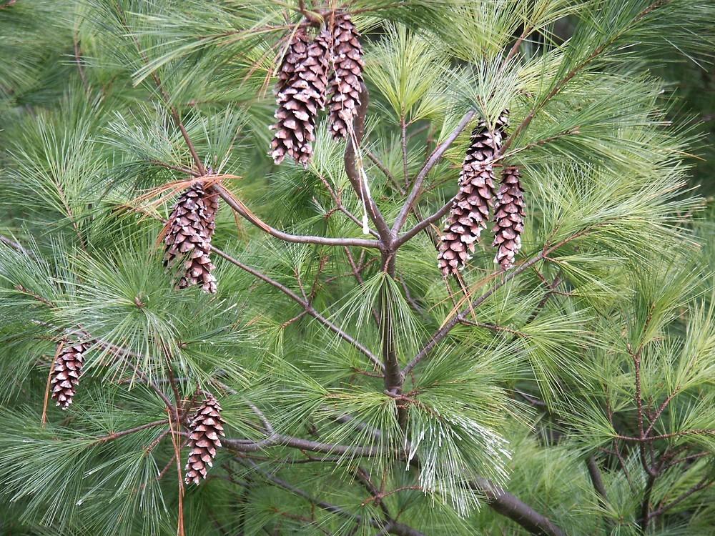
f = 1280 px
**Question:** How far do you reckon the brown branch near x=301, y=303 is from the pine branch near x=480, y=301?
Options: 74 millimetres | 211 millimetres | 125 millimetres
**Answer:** 211 millimetres

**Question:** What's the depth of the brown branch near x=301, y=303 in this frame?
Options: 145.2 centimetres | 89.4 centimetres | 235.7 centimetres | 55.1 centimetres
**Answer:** 145.2 centimetres

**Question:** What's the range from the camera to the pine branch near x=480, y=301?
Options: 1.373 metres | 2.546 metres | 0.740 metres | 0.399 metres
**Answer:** 1.373 metres

